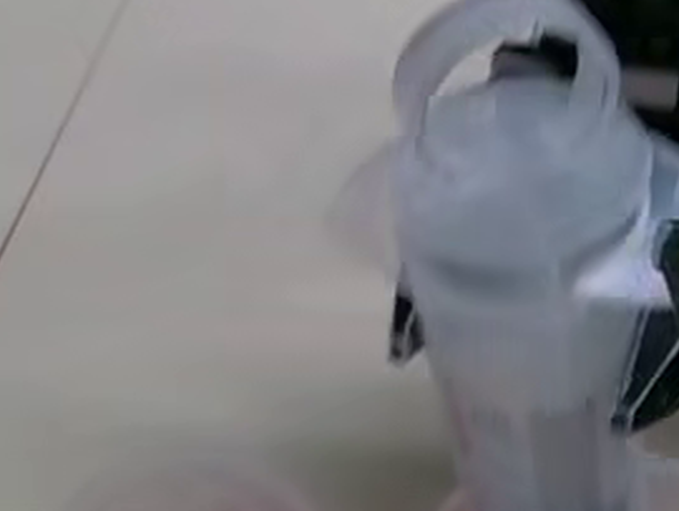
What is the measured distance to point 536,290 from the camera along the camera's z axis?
0.15m

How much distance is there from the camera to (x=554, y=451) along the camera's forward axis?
0.18 metres

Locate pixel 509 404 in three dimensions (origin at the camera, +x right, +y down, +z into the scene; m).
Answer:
(0.027, 0.024, 0.167)

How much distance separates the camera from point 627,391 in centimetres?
16.7

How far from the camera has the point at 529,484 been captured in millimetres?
186

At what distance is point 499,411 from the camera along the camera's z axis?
17.0cm

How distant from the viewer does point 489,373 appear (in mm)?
163

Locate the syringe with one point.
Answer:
[526,325]

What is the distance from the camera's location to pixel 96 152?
1.625ft

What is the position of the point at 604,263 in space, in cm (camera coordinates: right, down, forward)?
(4.1, 0.1, 16.1)

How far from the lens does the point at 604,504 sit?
0.649 feet
